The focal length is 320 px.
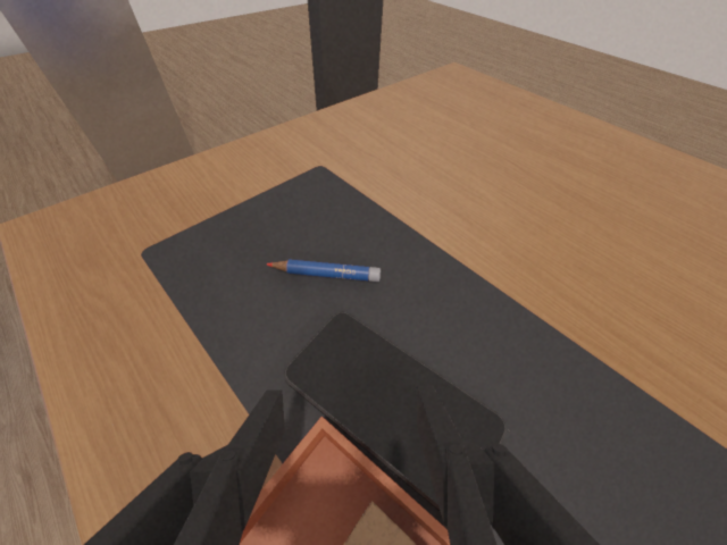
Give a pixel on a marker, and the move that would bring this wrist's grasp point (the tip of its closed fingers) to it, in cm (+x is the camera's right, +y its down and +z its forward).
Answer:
[328, 269], offset (-2.5, -7.3, 12.6)

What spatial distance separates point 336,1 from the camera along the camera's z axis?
132.1 centimetres

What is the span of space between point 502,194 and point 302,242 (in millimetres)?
247

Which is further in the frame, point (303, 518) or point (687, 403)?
point (687, 403)

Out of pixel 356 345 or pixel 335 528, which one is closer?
pixel 335 528

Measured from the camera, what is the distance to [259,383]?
0.237 meters

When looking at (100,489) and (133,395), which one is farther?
(133,395)

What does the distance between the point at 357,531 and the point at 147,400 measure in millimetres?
170

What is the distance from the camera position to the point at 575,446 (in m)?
0.217

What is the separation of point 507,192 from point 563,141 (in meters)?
0.172

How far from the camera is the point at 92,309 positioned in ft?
0.891

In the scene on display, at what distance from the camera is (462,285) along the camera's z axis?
0.299 meters

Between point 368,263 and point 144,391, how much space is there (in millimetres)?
206

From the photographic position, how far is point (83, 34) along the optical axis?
1.329 m

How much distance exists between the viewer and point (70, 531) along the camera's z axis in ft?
2.868

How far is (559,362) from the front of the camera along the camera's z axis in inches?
10.02

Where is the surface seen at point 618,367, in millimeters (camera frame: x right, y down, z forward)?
(204, 76, 255)

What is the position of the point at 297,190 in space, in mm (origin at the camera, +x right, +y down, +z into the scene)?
(-79, -98, 377)
